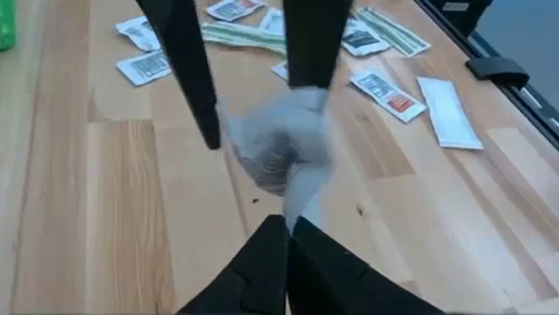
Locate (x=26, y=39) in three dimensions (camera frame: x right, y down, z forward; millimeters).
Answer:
(-207, -97, 318)

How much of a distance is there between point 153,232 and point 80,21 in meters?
0.23

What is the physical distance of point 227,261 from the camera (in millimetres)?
222

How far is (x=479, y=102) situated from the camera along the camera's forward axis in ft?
1.23

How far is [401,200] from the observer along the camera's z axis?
0.28 m

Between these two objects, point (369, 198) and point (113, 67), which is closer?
point (369, 198)

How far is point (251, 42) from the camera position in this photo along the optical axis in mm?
370

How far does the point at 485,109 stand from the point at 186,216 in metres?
0.28

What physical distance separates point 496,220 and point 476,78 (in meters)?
0.17

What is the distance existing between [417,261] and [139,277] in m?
0.16

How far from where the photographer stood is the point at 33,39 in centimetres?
32.0

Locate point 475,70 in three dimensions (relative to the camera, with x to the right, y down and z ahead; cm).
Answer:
(18.7, -8.3, 40.3)

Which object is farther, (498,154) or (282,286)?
(498,154)

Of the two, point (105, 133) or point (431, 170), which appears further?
point (431, 170)

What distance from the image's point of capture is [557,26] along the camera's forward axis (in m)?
2.38

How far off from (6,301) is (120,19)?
10.39 inches

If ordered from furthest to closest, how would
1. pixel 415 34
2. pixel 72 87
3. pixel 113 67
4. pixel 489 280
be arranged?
pixel 415 34
pixel 113 67
pixel 72 87
pixel 489 280

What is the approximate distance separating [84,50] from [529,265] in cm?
35.6

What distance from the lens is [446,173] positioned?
30.4 centimetres

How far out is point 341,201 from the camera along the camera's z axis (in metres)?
0.27

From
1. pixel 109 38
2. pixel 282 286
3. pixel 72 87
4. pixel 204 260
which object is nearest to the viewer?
pixel 282 286

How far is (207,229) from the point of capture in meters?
0.23

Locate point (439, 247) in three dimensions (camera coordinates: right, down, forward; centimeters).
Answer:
(9.8, 5.6, 25.7)
